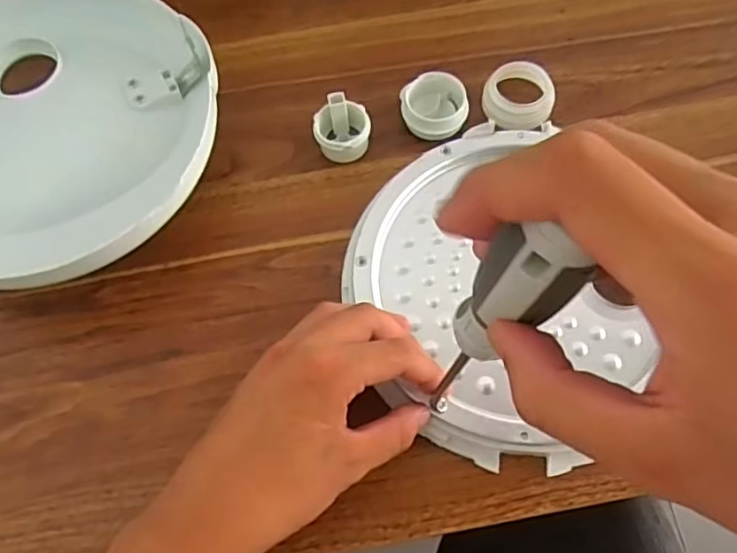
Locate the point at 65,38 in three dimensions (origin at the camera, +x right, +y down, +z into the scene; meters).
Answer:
(-0.194, -0.152, 0.394)

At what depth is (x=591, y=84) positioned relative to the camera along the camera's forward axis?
16.51 inches

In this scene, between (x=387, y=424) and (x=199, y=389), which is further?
(x=199, y=389)

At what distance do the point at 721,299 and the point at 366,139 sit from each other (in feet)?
0.970

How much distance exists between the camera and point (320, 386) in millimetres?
258

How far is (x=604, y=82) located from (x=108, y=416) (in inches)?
14.84

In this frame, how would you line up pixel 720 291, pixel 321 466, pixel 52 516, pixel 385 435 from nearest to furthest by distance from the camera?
pixel 720 291
pixel 321 466
pixel 385 435
pixel 52 516

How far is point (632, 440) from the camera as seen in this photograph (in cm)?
14.8

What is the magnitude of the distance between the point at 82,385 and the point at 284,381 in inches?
5.91

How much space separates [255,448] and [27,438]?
16.3cm

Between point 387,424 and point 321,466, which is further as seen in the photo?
point 387,424

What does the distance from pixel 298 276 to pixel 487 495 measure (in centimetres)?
16.0

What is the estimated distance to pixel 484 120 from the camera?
1.324ft

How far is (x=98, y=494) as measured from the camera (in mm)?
322

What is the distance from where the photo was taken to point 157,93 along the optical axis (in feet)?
1.241

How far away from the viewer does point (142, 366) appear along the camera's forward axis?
1.137 feet

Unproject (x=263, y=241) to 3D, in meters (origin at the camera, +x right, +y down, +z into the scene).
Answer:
(-0.065, -0.022, 0.379)

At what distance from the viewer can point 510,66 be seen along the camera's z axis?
0.403 m

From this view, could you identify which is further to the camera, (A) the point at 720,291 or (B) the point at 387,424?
(B) the point at 387,424

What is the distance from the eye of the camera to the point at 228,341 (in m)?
0.352

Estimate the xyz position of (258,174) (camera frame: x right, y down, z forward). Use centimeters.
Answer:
(-7.1, -6.6, 39.6)

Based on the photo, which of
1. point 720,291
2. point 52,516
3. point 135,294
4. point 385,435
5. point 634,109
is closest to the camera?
point 720,291

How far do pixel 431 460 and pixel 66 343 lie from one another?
0.715ft
